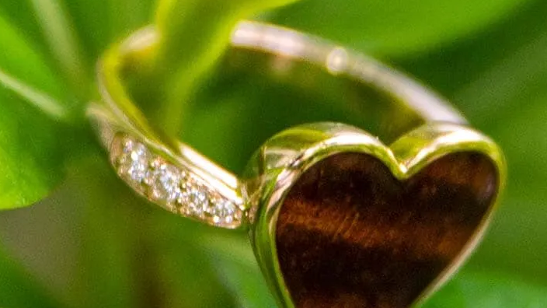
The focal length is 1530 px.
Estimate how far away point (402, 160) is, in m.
0.067
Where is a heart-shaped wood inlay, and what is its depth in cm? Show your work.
Position in the image: (375, 239)
Endpoints: (293, 303), (487, 155)
Apparent size = √((487 − 293)² + (303 − 155)²) = 244 px
Physical size ≈ 1.1 cm
Distance = focal length × physical size ÷ apparent size = 1530 × 1.1 ÷ 244 = 6.9 cm
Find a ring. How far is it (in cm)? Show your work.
Position in the image: (329, 193)
Endpoints: (89, 109), (475, 246)
Apparent size = √((475 − 89)² + (246 − 109)²) = 410 px
Physical size ≈ 1.8 cm
Distance = focal length × physical size ÷ apparent size = 1530 × 1.8 ÷ 410 = 6.7 cm
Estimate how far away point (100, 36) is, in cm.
8.8
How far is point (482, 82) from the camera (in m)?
0.100
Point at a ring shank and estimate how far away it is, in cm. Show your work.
Position in the image: (284, 64)
Endpoints: (92, 117), (443, 99)
Apparent size = √((443 − 92)² + (117 − 99)²) = 351 px
Physical size ≈ 2.0 cm
Distance = focal length × physical size ÷ apparent size = 1530 × 2.0 ÷ 351 = 8.7 cm
